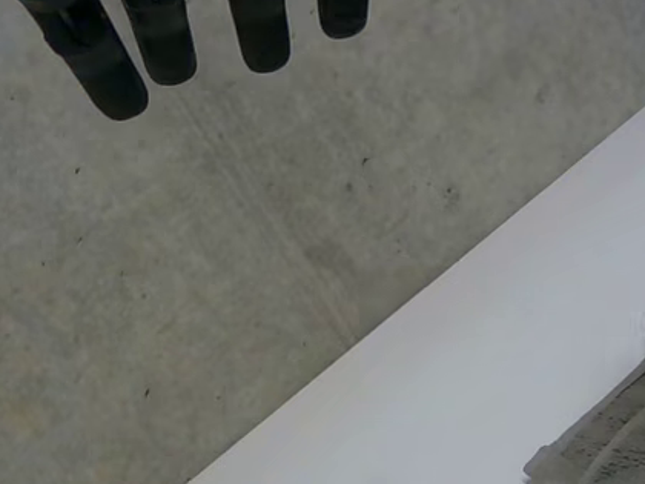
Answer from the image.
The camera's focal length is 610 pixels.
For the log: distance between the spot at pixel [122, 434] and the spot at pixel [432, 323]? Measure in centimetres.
The distance of the spot at pixel [122, 434] from the spot at pixel [432, 323] is about 33 centimetres.

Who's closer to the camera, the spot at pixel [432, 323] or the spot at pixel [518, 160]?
Weighing the spot at pixel [432, 323] against the spot at pixel [518, 160] for camera distance, the nearer is the spot at pixel [432, 323].

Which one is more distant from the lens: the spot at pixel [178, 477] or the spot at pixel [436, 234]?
Of the spot at pixel [178, 477] and the spot at pixel [436, 234], the camera is farther from the spot at pixel [436, 234].

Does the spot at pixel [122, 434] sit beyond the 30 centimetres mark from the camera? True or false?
True.

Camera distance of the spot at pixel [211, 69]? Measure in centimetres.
The spot at pixel [211, 69] lies at roughly 66 centimetres from the camera.

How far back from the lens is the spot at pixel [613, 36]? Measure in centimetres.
From the lens, the spot at pixel [613, 36] is about 87 centimetres away.

